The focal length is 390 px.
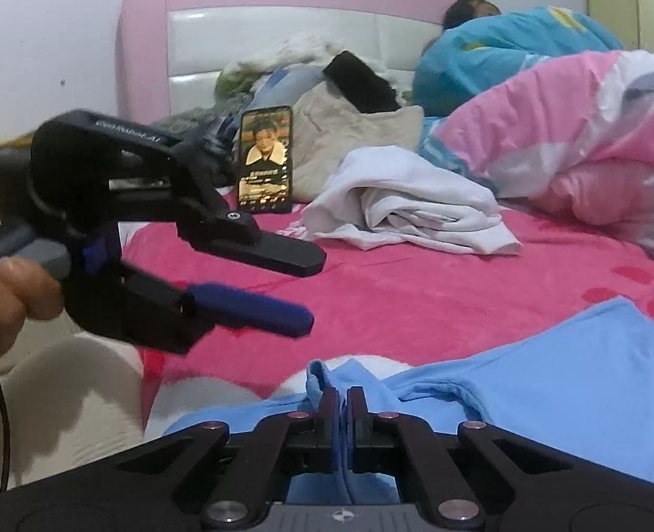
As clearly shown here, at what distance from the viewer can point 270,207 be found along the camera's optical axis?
0.507 metres

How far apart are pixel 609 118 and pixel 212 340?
1.582 ft

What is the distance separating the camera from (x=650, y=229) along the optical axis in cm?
37.2

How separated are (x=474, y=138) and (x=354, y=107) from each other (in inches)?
8.63

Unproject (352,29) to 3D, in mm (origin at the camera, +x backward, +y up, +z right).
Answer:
(-1070, 729, 71)

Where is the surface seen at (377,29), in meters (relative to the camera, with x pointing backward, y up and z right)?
(-1.100, 0.754, 0.151)

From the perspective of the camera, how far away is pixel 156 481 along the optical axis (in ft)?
0.192

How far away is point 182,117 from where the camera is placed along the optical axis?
84.6 cm

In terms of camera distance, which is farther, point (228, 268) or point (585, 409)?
point (228, 268)

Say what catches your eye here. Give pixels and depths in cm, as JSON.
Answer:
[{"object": "bunched garment", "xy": [411, 204], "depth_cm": 39.6}, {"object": "headboard", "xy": [268, 23], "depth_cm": 97.6}, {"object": "bed", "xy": [400, 289], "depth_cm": 30.3}]

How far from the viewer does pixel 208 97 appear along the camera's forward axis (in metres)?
0.961

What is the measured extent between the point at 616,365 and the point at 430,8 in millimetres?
1384

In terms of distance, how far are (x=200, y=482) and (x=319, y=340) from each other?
0.184 metres

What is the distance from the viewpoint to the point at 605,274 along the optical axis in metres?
0.346

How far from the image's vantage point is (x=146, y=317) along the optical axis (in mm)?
188

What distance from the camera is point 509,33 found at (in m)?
0.654

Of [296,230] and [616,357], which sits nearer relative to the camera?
[616,357]

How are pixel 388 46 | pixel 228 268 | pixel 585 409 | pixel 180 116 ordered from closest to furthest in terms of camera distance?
1. pixel 585 409
2. pixel 228 268
3. pixel 180 116
4. pixel 388 46
